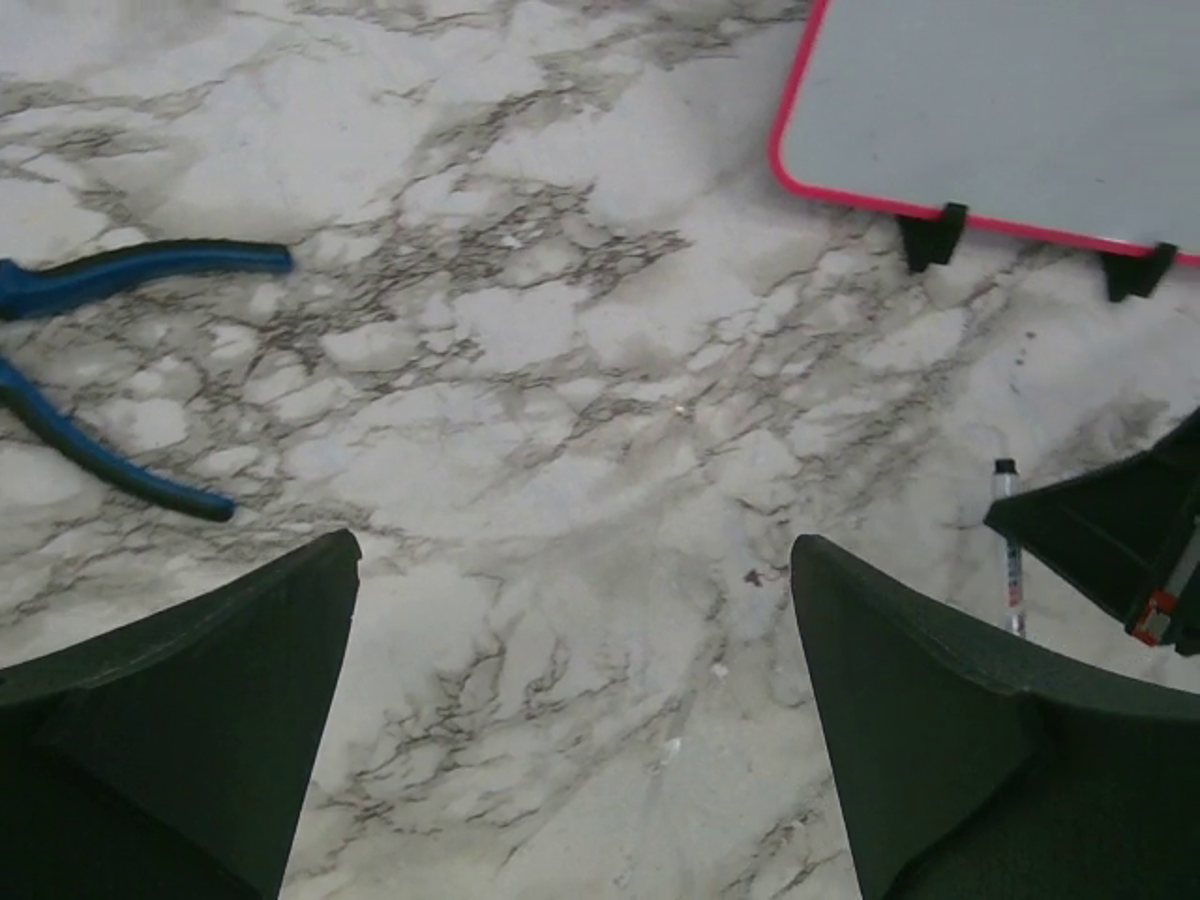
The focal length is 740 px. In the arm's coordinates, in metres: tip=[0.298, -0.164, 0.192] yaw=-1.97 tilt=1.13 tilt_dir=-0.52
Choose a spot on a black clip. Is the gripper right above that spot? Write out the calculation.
Black clip: pixel (930, 239)
Where the gripper would land: (485, 599)
Error right in the image ≈ 0.222 m
Error up in the image ≈ 0.188 m
Image right, in the arm's axes = (cos(yaw), sin(yaw)) = (cos(-1.97), sin(-1.97)) = (-0.389, -0.921)
Image up, in the arm's axes = (-sin(yaw), cos(yaw)) = (0.921, -0.389)
Move = error right × image right + error up × image up = 0.222 × (-0.389, -0.921) + 0.188 × (0.921, -0.389) = (0.087, -0.278) m
Goal = tip + move = (0.298, -0.164) + (0.087, -0.278) = (0.385, -0.442) m
Length of the move = √(0.087² + (-0.278)²) = 0.291 m
Lined up (within 0.02 m)? 0.291 ≥ 0.02, so no
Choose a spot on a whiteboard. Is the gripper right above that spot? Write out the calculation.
Whiteboard: pixel (1047, 117)
Where the gripper would land: (485, 599)
Error right in the image ≈ 0.257 m
Error up in the image ≈ 0.233 m
Image right, in the arm's axes = (cos(yaw), sin(yaw)) = (cos(-1.97), sin(-1.97)) = (-0.389, -0.921)
Image up, in the arm's axes = (-sin(yaw), cos(yaw)) = (0.921, -0.389)
Move = error right × image right + error up × image up = 0.257 × (-0.389, -0.921) + 0.233 × (0.921, -0.389) = (0.115, -0.327) m
Goal = tip + move = (0.298, -0.164) + (0.115, -0.327) = (0.413, -0.491) m
Length of the move = √(0.115² + (-0.327)²) = 0.347 m
Lined up (within 0.02 m)? 0.347 ≥ 0.02, so no
